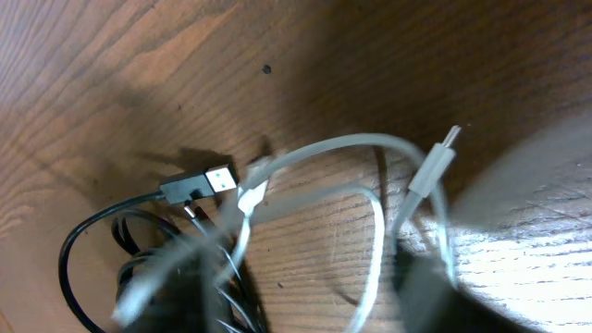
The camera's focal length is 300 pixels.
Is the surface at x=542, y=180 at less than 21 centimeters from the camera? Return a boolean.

True

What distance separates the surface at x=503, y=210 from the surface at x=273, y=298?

121 millimeters.

